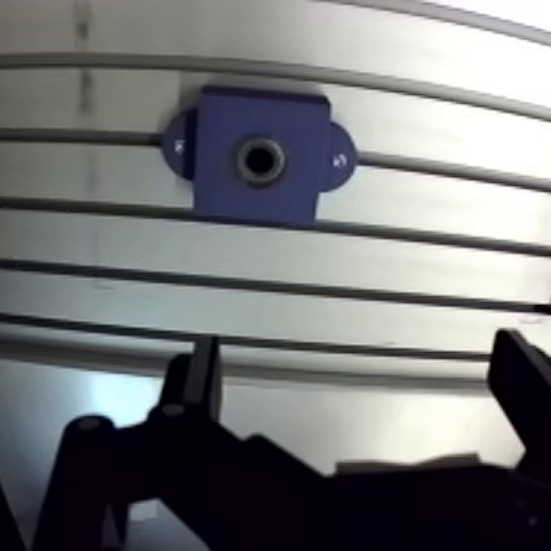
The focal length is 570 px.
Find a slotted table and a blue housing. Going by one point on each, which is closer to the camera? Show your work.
Slotted table: at (81, 249), depth ~ 38.1 cm
Blue housing: at (219, 178), depth ~ 32.6 cm
Compare the depths: 32.6 < 38.1
Answer: blue housing
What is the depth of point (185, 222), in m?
0.370
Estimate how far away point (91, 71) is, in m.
0.315
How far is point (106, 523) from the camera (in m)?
0.092
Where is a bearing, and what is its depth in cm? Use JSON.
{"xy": [243, 158], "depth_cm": 32.0}
